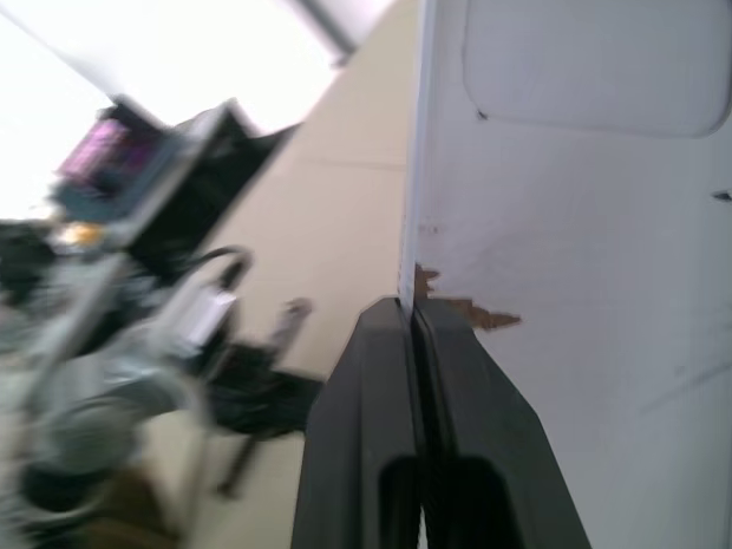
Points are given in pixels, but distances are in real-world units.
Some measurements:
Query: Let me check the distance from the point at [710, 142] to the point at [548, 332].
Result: I'd say 81 mm.
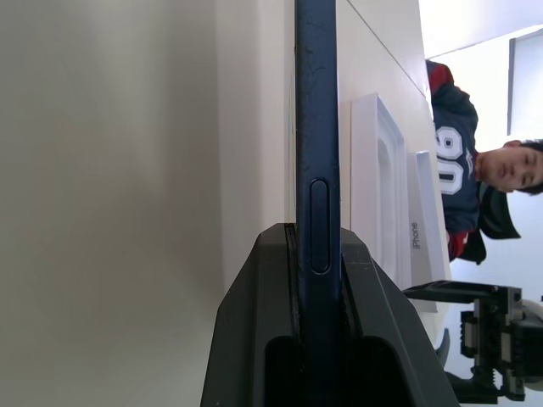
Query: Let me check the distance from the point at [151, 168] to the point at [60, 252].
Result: I'd say 40 mm.
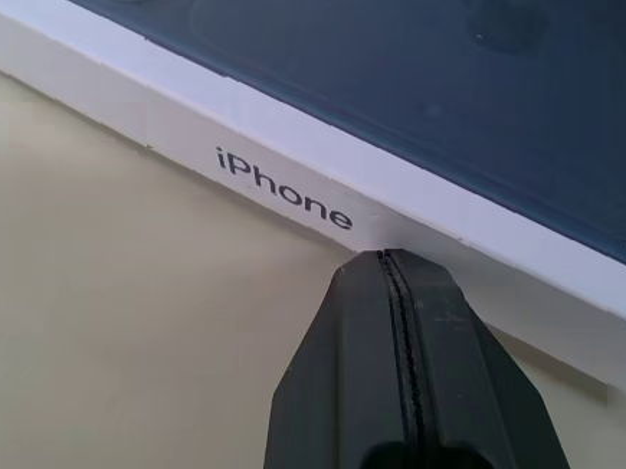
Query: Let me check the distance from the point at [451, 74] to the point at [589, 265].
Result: I'd say 39 mm.
